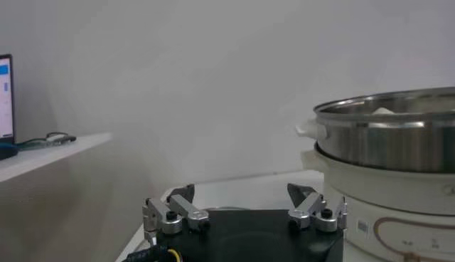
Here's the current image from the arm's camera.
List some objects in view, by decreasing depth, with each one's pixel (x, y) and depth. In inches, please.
1. laptop: [7, 129], 23.8 in
2. white electric cooker: [391, 156], 11.1 in
3. stainless steel steamer pot: [411, 130], 10.4 in

